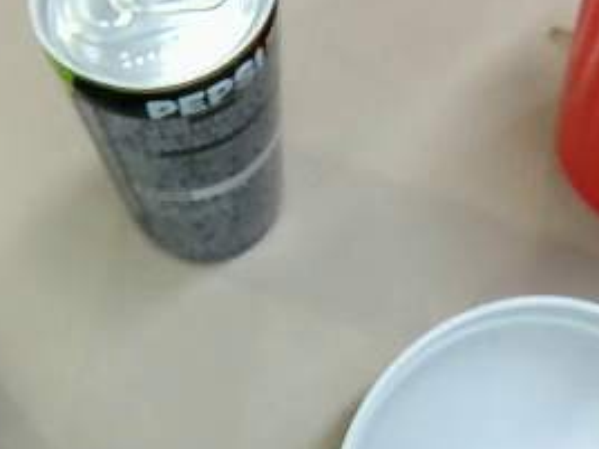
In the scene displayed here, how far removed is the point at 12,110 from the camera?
265 millimetres

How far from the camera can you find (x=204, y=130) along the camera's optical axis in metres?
0.185

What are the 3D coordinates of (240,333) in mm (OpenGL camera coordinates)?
(-18, -34, -250)

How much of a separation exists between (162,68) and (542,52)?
0.627 ft

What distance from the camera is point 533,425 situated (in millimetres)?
251

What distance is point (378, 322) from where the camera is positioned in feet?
0.846

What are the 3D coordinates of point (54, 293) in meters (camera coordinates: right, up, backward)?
(-0.076, -0.021, -0.245)

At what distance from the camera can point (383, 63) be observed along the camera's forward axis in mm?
293

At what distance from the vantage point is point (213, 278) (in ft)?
0.836

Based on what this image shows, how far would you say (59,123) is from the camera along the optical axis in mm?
265

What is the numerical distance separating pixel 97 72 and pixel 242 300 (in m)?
0.108

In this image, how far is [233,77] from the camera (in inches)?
6.80

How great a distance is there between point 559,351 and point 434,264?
5.0 centimetres

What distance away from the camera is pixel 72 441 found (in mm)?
230

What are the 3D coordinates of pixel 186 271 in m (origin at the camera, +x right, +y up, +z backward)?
(-0.035, -0.015, -0.254)

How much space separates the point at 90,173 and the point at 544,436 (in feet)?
0.561

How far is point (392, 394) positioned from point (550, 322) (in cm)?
6.0

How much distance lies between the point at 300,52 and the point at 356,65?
20 mm
